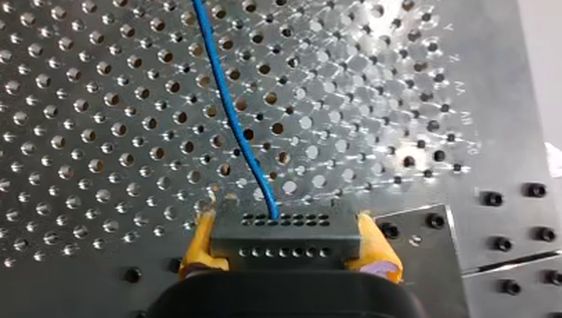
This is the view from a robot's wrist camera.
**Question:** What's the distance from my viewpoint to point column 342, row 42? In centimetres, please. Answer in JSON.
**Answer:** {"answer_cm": 27.3}

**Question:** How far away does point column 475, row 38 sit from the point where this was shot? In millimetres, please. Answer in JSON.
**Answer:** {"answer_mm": 276}

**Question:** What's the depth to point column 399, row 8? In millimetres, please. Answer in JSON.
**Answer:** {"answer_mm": 275}

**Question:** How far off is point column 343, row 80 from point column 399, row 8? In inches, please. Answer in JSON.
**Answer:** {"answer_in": 2.3}

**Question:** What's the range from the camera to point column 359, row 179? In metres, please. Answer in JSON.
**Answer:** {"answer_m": 0.275}

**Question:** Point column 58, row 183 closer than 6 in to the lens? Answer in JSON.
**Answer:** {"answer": false}

